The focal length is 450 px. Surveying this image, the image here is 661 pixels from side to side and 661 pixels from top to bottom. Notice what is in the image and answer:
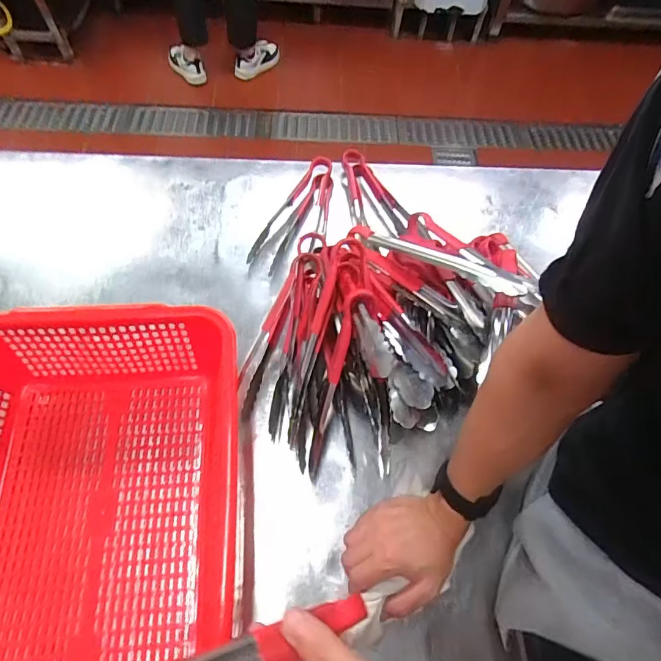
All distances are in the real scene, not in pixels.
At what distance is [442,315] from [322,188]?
1.077 ft

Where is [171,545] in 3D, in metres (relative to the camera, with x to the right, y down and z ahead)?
(-0.189, 0.256, 0.531)

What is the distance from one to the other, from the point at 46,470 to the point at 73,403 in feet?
0.289

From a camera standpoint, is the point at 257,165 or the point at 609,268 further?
the point at 257,165

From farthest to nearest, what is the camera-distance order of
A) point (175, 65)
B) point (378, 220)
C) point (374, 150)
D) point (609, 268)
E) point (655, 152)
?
point (175, 65) > point (374, 150) > point (378, 220) > point (609, 268) > point (655, 152)

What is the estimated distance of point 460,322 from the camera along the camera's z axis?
57.7 centimetres

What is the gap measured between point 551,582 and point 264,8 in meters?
2.258

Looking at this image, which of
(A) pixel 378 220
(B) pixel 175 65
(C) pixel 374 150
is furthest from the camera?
(B) pixel 175 65

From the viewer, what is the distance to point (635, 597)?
1.332ft

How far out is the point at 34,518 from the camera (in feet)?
1.718

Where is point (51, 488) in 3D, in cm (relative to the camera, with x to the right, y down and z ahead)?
(-33.7, 19.1, 53.7)

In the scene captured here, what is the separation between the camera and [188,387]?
61.4 centimetres

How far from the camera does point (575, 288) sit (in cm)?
28.6

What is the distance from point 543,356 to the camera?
0.326 m

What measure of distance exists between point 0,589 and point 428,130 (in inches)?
75.16

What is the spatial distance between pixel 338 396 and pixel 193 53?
2034mm

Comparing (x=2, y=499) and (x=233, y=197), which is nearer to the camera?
(x=2, y=499)

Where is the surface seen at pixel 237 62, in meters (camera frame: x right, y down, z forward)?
(-0.422, -1.213, 2.013)

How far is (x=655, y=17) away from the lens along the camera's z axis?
79.93 inches

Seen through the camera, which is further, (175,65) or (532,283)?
(175,65)

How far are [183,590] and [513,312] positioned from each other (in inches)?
20.44

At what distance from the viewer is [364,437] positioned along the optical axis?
1.991ft

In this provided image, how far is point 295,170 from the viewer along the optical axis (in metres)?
0.834
